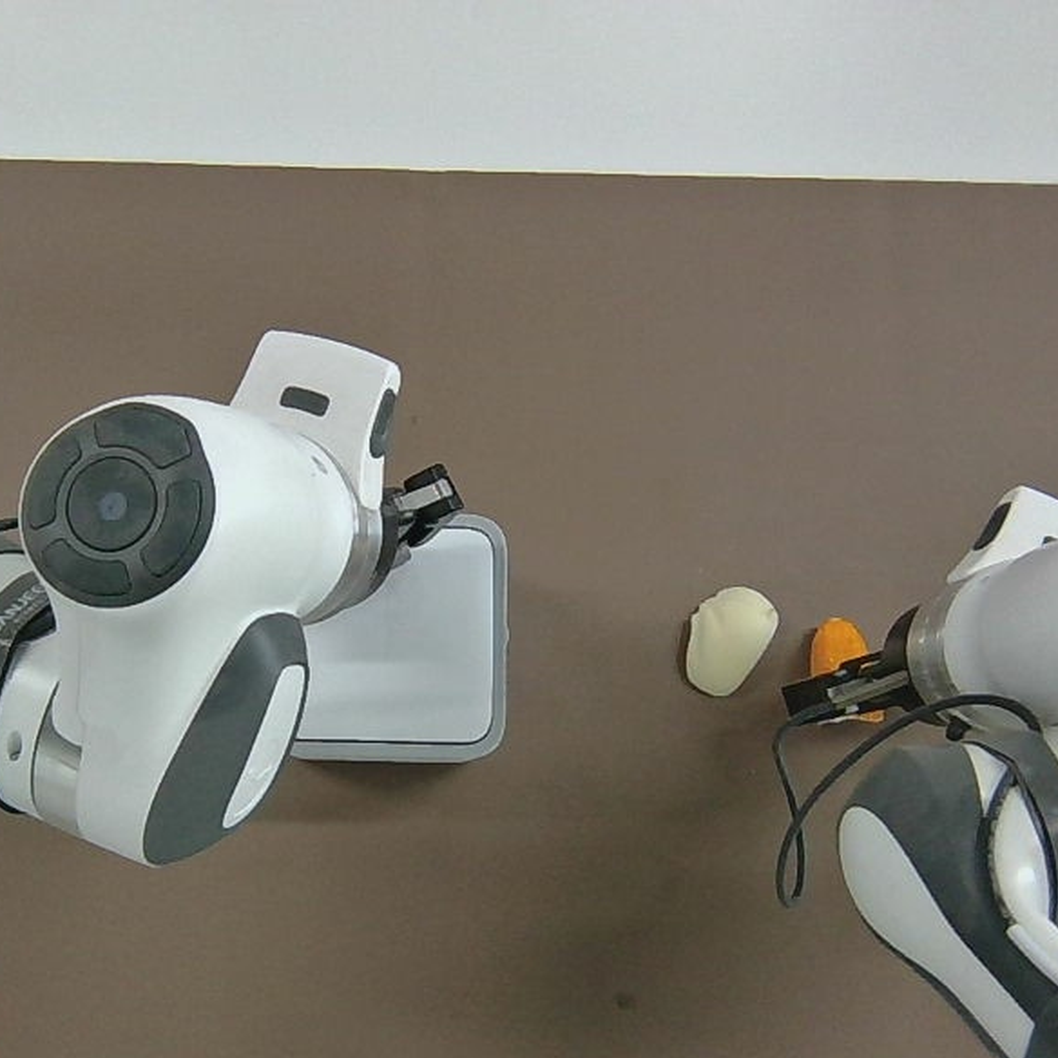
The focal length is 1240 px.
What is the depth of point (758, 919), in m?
0.86
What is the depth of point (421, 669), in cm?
75.5
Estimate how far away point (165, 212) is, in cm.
92.6
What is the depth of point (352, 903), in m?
0.86
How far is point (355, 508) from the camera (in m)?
0.54
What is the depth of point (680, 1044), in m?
0.85
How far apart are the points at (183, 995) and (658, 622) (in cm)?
42.1
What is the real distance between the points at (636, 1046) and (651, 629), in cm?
28.9
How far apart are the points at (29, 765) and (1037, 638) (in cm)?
42.9
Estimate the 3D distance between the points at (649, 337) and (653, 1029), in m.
0.49
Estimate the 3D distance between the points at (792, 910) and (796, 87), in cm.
61.5
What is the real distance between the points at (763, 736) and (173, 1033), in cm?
45.8
